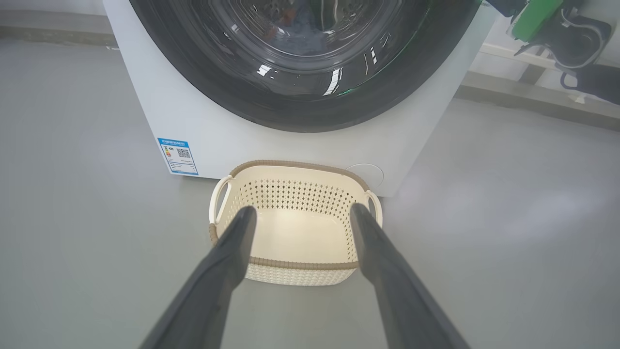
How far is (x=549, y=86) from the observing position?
121.5 cm

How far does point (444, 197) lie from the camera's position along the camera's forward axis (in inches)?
24.88

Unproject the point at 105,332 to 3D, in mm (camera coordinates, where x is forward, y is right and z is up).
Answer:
(345, -319, -253)

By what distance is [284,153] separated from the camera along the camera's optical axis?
19.20 inches

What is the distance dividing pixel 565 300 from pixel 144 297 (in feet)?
2.719

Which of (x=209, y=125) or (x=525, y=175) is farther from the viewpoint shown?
(x=525, y=175)

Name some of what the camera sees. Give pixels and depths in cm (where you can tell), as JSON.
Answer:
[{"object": "cream basket", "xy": [300, 264]}, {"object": "round filter cover", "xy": [365, 175]}, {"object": "clothes", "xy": [300, 33]}, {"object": "washing machine", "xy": [160, 97], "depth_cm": 40.3}, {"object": "blue label", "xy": [178, 156], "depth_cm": 50.8}]

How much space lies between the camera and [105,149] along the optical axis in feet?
1.998

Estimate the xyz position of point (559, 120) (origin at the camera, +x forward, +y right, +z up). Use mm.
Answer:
(1112, 1259, 250)

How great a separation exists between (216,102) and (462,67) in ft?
1.263

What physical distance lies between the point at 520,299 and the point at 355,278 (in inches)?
13.58

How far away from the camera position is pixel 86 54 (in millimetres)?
895

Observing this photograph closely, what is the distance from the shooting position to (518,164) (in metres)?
0.791

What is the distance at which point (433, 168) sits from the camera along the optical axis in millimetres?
715

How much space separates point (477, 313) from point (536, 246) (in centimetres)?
28.6

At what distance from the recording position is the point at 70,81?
0.779 metres

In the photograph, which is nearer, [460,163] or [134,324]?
[134,324]
